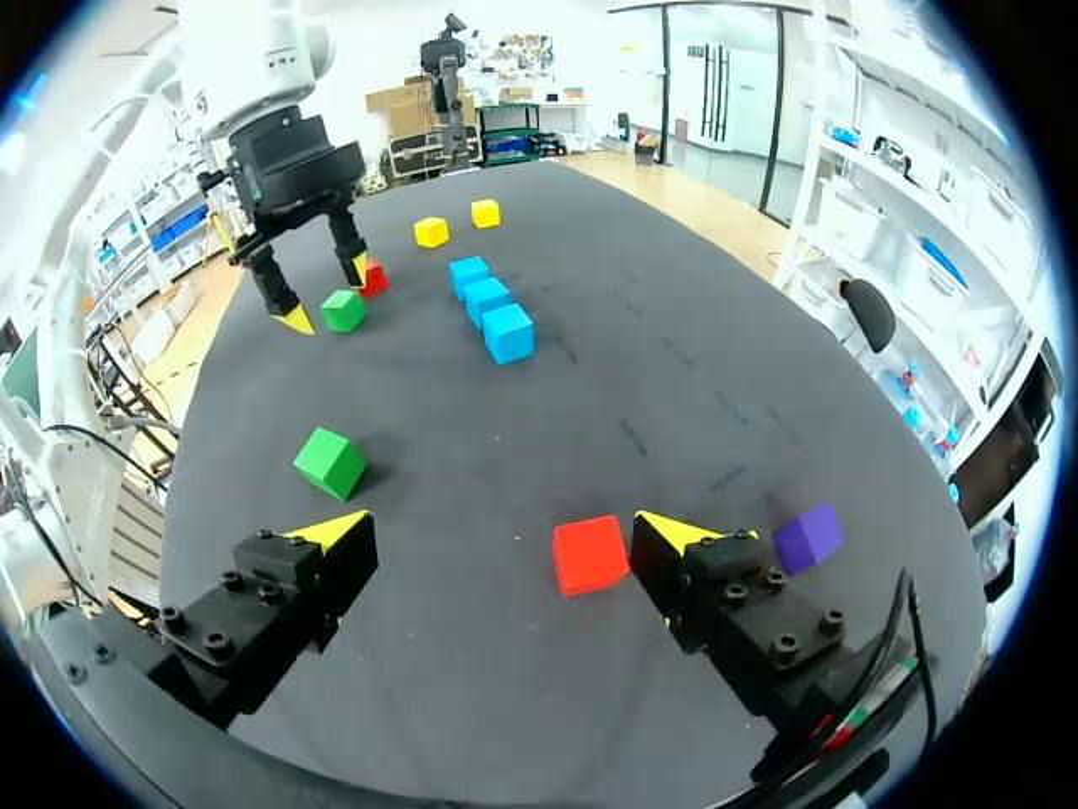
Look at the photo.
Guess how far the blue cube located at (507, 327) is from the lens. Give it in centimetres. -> 25.1 cm.
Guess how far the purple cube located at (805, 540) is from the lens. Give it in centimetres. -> 13.3 cm.
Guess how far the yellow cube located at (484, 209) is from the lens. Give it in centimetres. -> 42.8 cm.
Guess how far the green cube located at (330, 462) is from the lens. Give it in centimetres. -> 18.5 cm.
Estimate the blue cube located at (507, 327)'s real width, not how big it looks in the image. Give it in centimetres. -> 3.5 cm.
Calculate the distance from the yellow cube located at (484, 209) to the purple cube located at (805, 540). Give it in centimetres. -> 48.2 cm.
